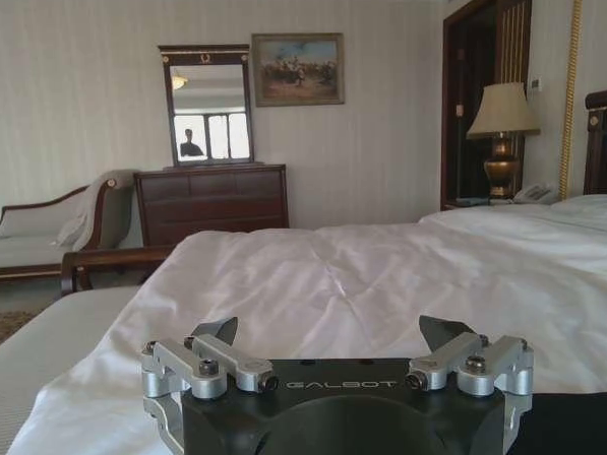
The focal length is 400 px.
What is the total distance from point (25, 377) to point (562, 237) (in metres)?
1.480

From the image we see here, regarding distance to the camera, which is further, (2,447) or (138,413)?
(2,447)

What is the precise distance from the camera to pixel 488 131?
8.161ft

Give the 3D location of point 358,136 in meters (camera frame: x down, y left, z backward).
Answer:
(-0.849, -0.513, -3.751)

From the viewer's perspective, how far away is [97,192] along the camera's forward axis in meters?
2.785

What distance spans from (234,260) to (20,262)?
2328 millimetres

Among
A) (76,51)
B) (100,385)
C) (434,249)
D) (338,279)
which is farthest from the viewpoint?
(76,51)

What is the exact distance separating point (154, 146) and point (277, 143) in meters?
1.071

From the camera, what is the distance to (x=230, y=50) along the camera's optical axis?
3397 millimetres

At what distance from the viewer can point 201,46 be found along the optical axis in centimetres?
335.6

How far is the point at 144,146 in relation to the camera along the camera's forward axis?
3484 millimetres

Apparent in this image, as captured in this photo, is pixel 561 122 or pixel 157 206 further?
pixel 157 206

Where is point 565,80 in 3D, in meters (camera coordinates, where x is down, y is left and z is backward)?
(-0.860, -1.534, -2.321)

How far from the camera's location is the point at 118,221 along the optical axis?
10.167ft

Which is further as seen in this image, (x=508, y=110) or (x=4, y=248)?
(x=4, y=248)

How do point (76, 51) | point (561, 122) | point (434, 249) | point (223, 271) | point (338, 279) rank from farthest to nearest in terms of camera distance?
point (76, 51), point (561, 122), point (434, 249), point (223, 271), point (338, 279)

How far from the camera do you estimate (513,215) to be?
56.38 inches

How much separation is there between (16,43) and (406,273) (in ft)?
12.171

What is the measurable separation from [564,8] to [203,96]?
2636 mm

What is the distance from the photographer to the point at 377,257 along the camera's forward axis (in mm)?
1205

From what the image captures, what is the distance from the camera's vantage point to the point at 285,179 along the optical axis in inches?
127.67

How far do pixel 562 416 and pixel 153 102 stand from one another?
3612 mm

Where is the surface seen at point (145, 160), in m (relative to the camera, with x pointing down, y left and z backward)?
(-0.579, 1.371, -3.504)
